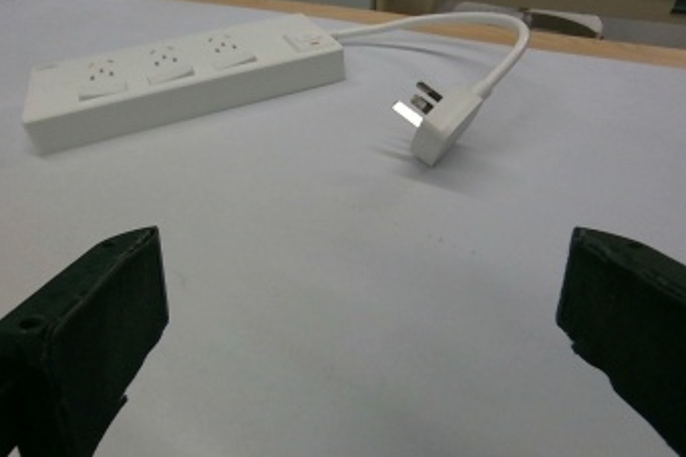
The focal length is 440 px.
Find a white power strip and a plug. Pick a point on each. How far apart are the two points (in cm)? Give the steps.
White power strip: at (107, 95), depth ≈ 27.6 cm
Plug: at (451, 109), depth ≈ 21.8 cm
Gap in the image plane ≈ 20.2 cm
Depth gap = 27.6 - 21.8 = 5.8 cm
Straight-line distance = √(gap in the image plane² + depth gap²) = √(20.2² + 5.8²) = 21.0 cm
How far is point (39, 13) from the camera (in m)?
0.490
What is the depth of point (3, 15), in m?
0.493
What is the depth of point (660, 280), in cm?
7.2
